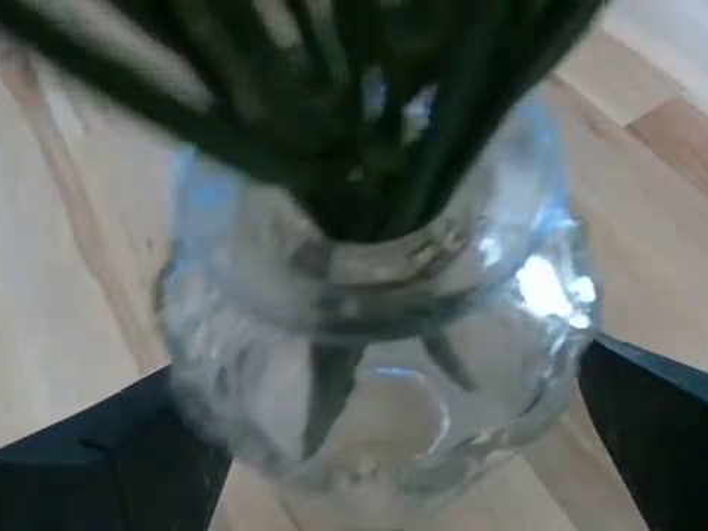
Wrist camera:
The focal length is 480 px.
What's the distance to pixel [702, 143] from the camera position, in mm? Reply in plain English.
Estimated at 208 mm.
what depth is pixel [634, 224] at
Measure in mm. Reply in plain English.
About 191 mm.
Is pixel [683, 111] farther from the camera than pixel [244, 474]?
Yes.
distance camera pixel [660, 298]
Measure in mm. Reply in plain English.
175 mm, roughly.
